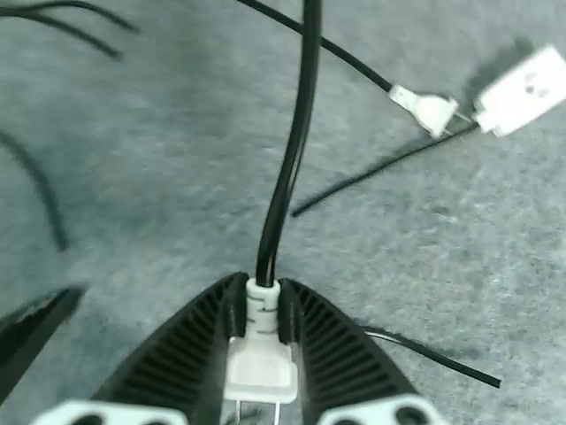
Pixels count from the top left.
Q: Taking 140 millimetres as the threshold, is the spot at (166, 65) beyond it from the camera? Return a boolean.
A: true
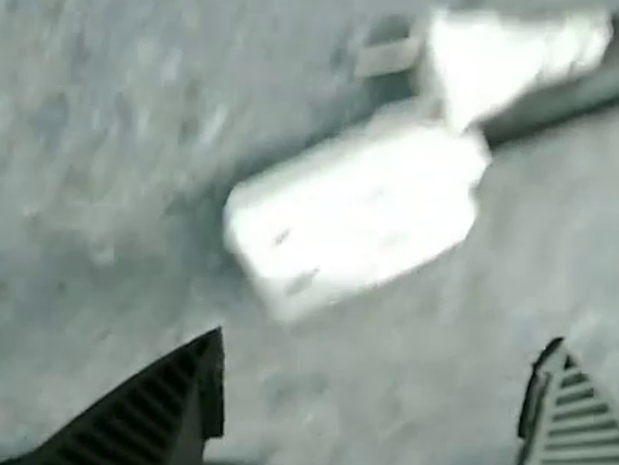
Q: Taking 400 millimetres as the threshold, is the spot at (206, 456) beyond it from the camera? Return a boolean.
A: false
